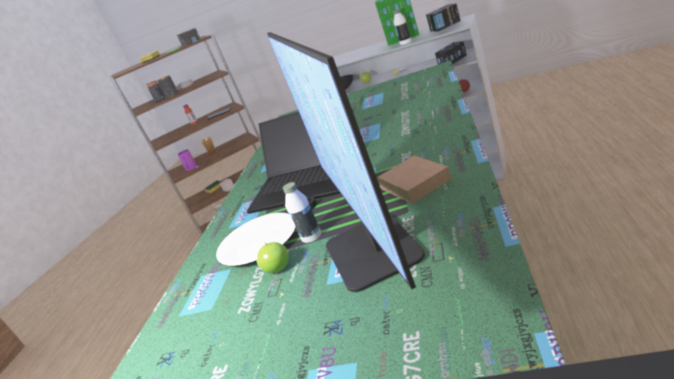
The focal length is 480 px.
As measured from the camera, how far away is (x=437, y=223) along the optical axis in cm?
102.7

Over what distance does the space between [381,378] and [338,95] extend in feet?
1.41

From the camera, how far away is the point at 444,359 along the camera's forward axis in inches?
27.99

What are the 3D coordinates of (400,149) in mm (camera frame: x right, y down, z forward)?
(191, -121, 1437)

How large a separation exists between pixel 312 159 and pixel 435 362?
91.9 cm

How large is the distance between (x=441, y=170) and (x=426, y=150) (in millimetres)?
229

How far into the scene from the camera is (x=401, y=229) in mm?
1037

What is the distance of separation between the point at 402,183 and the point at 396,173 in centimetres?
6.4

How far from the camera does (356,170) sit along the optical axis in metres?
0.71

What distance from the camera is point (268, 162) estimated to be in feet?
5.20

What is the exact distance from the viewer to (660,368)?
0.20 meters

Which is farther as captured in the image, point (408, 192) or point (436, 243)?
point (408, 192)

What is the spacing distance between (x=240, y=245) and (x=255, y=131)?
166.4 cm

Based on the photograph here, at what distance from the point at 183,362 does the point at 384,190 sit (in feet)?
2.05

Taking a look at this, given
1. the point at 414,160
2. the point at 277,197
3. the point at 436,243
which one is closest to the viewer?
the point at 436,243

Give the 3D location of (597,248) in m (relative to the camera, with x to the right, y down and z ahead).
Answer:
(0.935, 0.212, 1.714)

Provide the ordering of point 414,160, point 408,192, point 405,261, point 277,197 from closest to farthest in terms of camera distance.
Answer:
point 405,261
point 408,192
point 414,160
point 277,197

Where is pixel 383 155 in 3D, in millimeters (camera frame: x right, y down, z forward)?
(140, -103, 1444)

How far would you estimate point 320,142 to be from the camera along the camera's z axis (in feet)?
3.37

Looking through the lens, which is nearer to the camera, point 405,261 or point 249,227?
point 405,261

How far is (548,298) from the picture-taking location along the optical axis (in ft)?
5.23

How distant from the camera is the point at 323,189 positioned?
135.5cm
